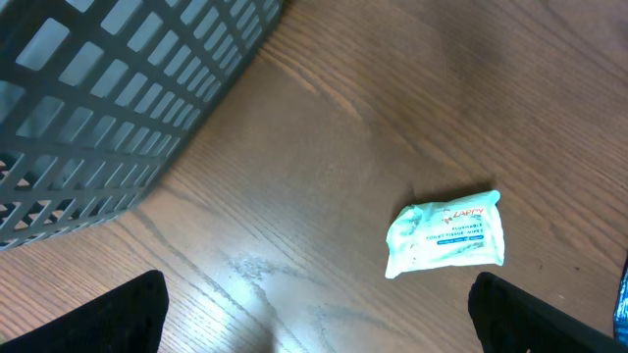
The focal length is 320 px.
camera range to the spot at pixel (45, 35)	14.3 centimeters
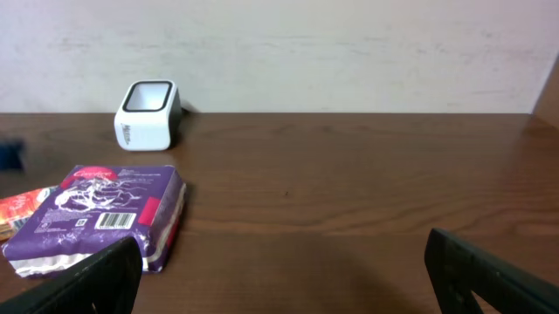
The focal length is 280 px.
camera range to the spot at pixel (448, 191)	38.2 centimeters
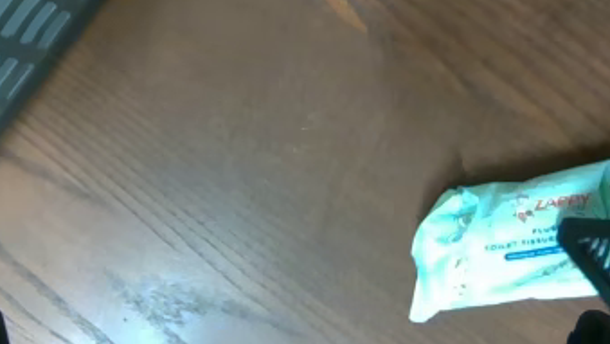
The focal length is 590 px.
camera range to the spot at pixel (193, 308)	37.3 centimeters
